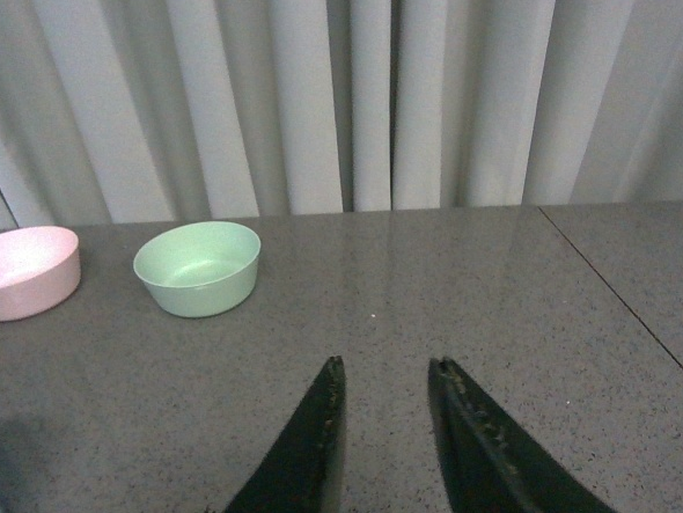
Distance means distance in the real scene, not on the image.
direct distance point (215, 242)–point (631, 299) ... 0.42 metres
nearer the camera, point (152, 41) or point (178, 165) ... point (152, 41)
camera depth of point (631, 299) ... 0.44 metres
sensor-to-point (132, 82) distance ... 0.52 metres
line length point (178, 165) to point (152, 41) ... 0.15 metres
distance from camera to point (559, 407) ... 0.33 metres
